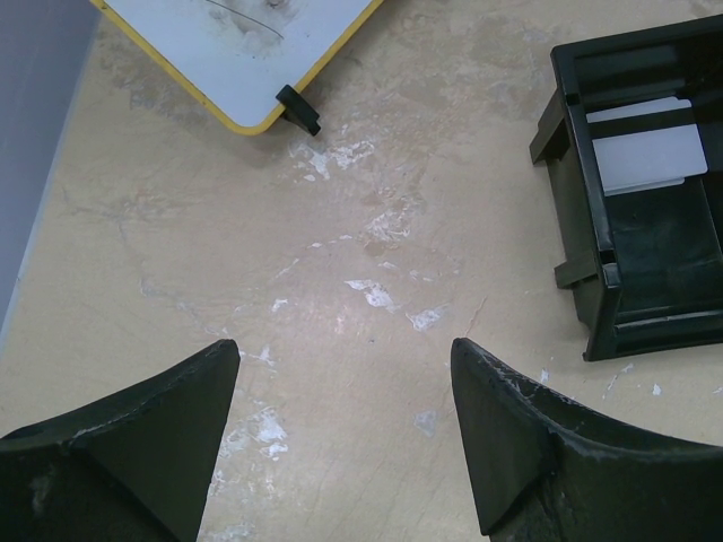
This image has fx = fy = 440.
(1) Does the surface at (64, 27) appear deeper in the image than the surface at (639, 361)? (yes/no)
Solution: yes
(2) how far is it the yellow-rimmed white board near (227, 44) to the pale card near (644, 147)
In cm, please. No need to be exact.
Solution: 29
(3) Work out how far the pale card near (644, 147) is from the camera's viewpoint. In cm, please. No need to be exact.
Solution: 30
